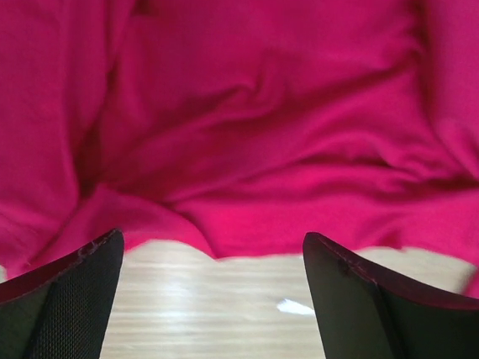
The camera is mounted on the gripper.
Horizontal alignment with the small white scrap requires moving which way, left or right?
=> Right
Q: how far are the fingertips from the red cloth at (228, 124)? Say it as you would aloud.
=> Six centimetres
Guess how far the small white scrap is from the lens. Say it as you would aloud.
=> Twenty-six centimetres
